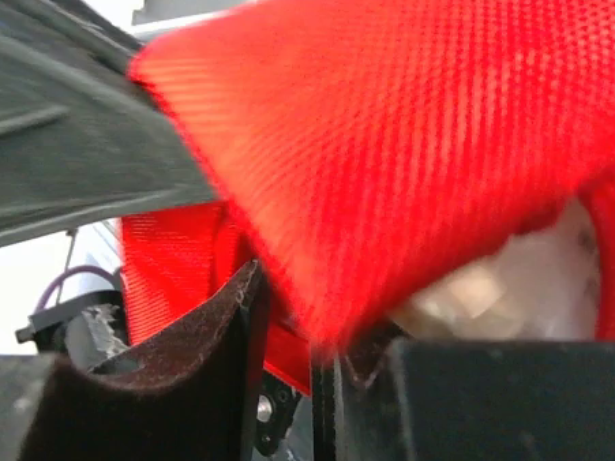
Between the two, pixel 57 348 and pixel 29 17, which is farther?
pixel 57 348

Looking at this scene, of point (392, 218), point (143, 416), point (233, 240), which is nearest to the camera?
point (143, 416)

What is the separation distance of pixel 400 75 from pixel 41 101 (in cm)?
7.0

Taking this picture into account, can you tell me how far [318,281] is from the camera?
0.233 feet

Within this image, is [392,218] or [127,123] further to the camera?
[127,123]

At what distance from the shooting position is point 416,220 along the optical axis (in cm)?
7.0

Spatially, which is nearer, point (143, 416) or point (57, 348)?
point (143, 416)

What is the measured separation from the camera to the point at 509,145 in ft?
0.23

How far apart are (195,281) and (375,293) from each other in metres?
0.07

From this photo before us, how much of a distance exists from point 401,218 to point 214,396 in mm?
35

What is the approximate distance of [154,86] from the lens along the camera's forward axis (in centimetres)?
9.6

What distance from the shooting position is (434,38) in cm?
7.4

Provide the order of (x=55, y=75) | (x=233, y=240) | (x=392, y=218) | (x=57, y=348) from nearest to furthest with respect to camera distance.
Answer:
(x=392, y=218)
(x=55, y=75)
(x=233, y=240)
(x=57, y=348)

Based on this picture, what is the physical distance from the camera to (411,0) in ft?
0.25

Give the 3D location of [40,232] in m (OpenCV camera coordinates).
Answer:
(-0.058, 0.000, 0.118)

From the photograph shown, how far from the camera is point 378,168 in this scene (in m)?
0.07

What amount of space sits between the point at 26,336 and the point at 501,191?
36.3 centimetres

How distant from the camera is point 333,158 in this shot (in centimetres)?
7.1

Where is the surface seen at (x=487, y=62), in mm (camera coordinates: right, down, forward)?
(25, -23, 72)

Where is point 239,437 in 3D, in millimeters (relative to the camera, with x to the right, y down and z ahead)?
(-13, 39, 102)

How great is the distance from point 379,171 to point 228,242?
62 millimetres

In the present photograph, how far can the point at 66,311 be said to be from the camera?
36.9 cm
